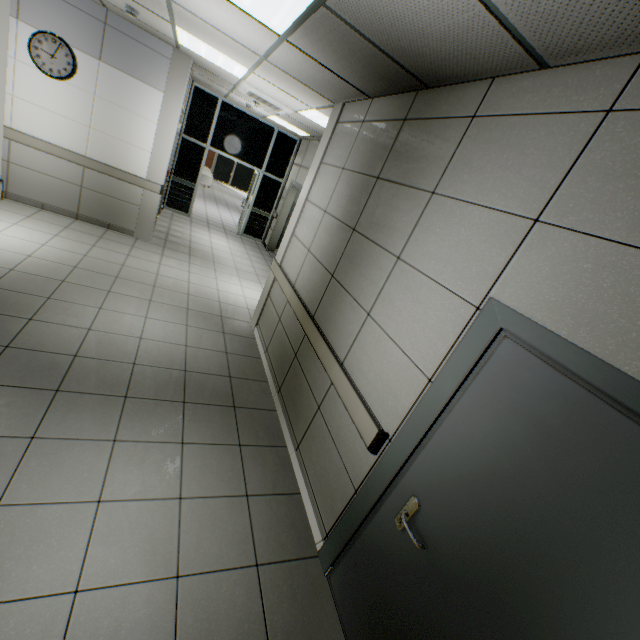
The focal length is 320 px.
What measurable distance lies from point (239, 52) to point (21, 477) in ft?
15.2

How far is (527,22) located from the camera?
1.40 metres

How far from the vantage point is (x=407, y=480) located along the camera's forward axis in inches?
72.2

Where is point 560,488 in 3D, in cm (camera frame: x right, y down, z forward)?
(91, 64, 121)

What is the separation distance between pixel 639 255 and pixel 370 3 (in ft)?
6.11

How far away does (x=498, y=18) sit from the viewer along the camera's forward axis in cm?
147

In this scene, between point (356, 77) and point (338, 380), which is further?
point (356, 77)

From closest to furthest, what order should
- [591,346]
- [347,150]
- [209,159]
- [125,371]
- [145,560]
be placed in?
[591,346]
[145,560]
[125,371]
[347,150]
[209,159]

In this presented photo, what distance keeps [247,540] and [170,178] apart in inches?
370

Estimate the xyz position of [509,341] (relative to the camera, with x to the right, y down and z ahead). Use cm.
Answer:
(89, 10, 150)

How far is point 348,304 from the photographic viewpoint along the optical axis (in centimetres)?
282

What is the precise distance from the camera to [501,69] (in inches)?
71.2

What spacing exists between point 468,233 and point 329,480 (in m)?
2.03

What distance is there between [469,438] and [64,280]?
15.9 ft

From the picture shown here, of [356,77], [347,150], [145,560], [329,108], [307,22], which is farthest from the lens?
[329,108]

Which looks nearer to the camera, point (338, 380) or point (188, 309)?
point (338, 380)

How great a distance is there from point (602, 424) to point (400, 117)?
2.68 metres

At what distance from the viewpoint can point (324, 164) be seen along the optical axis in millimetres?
4023

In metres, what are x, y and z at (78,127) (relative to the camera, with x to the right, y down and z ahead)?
(-4.03, -3.21, 5.34)

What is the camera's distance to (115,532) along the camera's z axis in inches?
77.9

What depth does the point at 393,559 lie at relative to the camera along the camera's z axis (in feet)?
5.90

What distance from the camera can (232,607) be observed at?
190 cm
